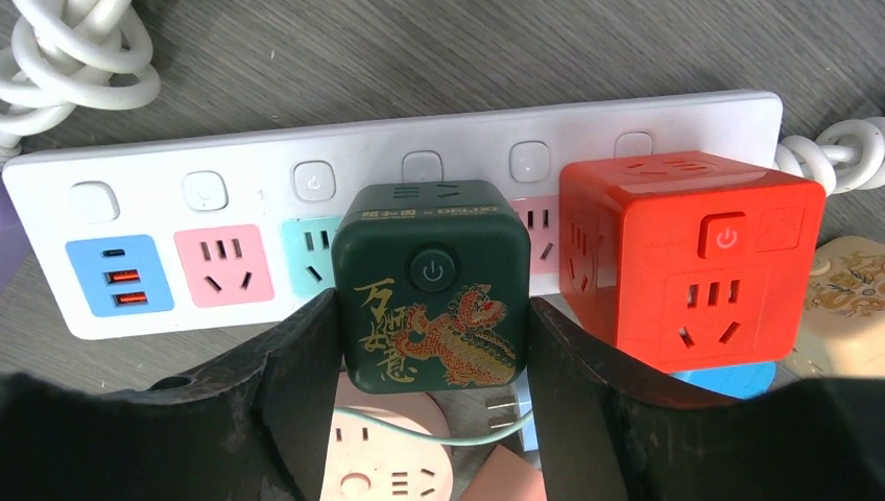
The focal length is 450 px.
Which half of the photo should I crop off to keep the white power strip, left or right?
right
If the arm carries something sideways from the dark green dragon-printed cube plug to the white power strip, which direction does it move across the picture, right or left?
left
